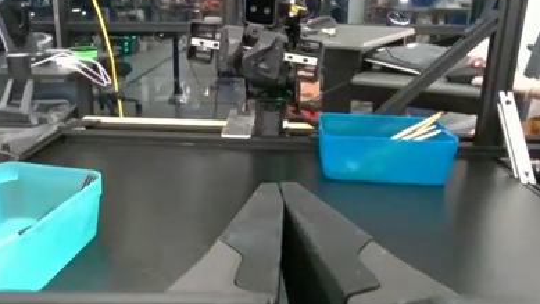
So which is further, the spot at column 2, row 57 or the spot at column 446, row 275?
The spot at column 2, row 57

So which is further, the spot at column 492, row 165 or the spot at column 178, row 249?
The spot at column 492, row 165

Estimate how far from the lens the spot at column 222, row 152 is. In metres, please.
0.740 m

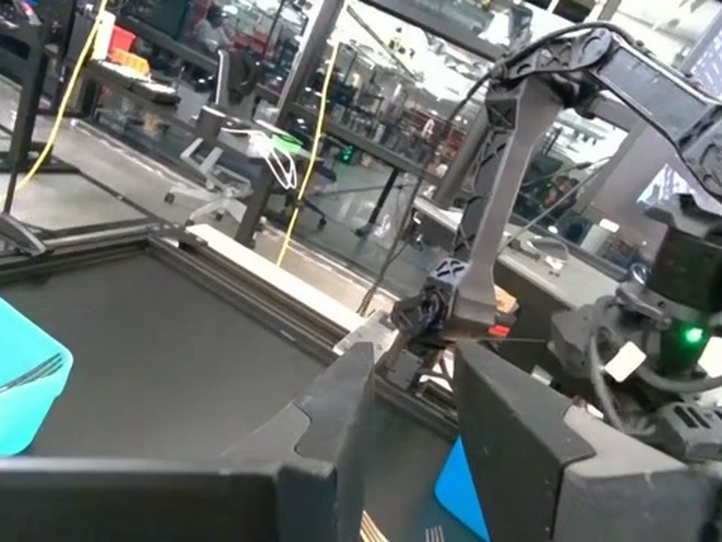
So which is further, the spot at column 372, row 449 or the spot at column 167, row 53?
The spot at column 167, row 53

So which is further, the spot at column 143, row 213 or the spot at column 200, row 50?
The spot at column 200, row 50

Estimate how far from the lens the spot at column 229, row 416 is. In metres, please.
0.414 m

